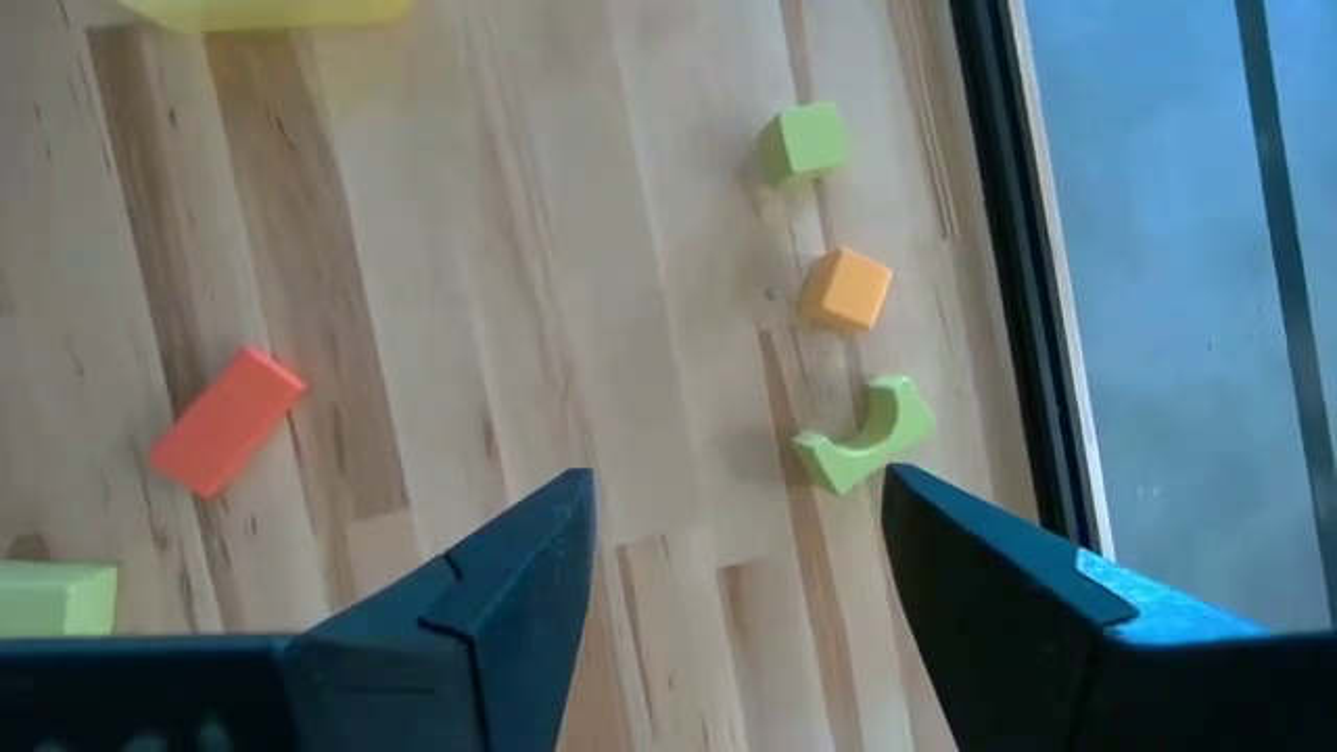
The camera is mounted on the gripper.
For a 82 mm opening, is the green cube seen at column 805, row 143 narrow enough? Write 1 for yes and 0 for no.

1

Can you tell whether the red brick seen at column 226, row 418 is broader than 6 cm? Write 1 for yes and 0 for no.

0

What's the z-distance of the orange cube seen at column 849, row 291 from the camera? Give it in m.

That's 0.320 m.

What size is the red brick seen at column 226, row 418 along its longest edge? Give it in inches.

close to 2.5 in

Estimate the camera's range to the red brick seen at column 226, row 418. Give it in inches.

11.1 in or so.

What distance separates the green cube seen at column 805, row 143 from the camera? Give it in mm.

Around 315 mm.

